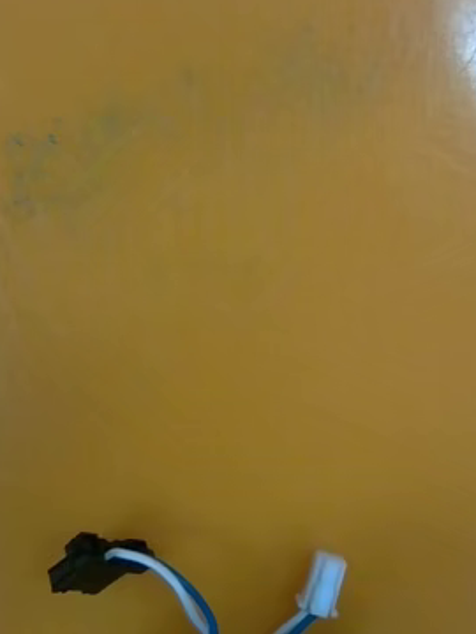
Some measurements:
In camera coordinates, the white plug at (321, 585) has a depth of 10 cm.
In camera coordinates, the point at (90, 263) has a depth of 10 cm.
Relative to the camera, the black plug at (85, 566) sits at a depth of 10 cm.
